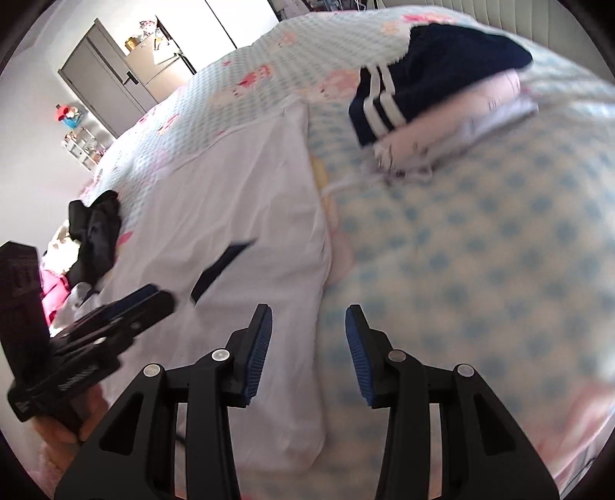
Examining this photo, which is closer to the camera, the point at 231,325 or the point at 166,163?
the point at 231,325

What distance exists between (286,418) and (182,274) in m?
0.21

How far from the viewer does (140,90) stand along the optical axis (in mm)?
1640

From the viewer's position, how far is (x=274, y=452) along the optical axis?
4.99 inches

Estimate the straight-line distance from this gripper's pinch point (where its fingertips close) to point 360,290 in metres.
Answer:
0.06

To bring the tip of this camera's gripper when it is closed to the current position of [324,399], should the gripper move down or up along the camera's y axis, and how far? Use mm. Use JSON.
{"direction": "down", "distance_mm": 63}

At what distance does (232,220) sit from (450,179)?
0.24 m

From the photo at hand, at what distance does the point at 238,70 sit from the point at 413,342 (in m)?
0.93

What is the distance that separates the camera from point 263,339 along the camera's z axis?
3.89 inches

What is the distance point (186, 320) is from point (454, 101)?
0.35 meters

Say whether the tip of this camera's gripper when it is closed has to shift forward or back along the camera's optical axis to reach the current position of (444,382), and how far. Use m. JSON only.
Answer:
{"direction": "back", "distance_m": 0.066}

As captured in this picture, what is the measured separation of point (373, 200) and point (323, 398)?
0.573 ft

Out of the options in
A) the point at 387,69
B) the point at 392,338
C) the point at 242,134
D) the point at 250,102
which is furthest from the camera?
the point at 250,102

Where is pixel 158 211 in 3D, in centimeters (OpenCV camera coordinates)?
(-28.0, -7.4, 38.5)

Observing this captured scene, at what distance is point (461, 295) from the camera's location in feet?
0.42

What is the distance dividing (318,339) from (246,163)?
28.1cm

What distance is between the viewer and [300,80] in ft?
1.44

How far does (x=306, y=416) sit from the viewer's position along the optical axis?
132 mm

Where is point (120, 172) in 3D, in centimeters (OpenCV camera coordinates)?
(-75.6, -32.1, 71.2)

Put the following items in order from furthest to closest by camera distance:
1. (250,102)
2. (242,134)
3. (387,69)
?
(250,102), (242,134), (387,69)

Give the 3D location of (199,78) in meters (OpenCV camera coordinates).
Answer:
(-0.446, -0.725, 0.730)

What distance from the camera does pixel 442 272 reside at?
0.14m

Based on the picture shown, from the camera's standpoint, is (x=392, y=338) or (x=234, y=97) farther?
(x=234, y=97)

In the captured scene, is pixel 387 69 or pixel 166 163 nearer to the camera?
pixel 387 69

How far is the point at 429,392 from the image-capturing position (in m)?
0.06

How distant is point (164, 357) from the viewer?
0.22 metres

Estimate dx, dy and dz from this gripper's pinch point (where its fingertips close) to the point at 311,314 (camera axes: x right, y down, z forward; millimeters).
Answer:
(4, 12, 44)
